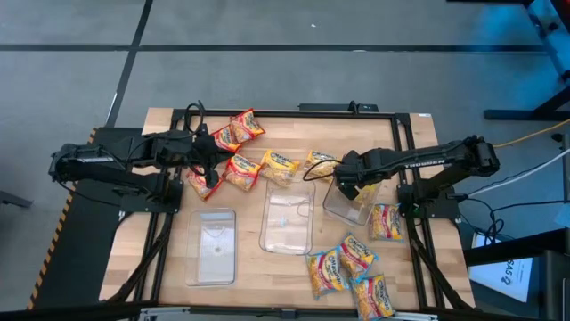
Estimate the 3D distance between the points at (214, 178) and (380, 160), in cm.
42.8
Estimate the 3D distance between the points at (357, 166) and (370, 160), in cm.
5.7
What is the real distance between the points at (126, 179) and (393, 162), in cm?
76.5
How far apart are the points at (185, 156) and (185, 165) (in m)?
0.028
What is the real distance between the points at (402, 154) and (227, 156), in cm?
46.7
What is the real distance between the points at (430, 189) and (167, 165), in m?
0.763
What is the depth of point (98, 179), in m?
0.818
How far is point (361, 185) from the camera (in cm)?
89.9
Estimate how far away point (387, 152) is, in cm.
71.6
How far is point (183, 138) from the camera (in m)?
0.664
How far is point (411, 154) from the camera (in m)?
0.695
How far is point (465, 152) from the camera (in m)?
0.654
